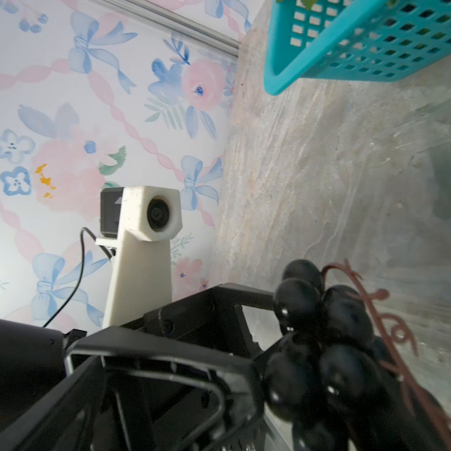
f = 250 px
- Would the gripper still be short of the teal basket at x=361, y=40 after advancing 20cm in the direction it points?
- No
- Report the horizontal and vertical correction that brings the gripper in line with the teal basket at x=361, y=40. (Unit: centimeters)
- Right: 7.9cm, then up: 11.5cm
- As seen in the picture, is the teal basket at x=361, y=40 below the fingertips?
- No
